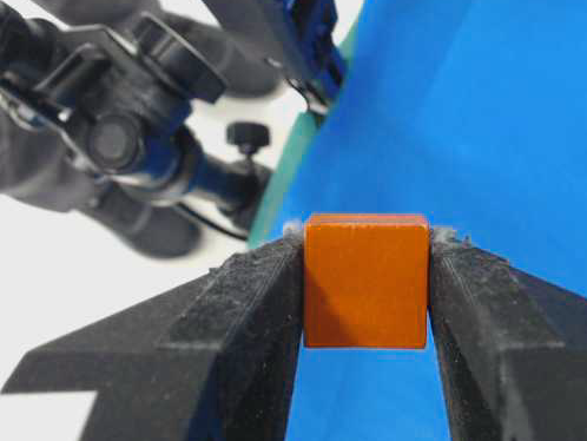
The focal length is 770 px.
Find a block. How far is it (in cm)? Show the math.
Position in the image: (367, 280)
Endpoints: (304, 281), (429, 281)
Size in the image = 429 - 304 = 125 px
Actual size ~ 2.3 cm
Distance = focal length * actual size / size in the image = 770 * 2.3 / 125 = 14.2 cm
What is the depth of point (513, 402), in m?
0.086
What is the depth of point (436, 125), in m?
0.428
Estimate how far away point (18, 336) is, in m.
1.312
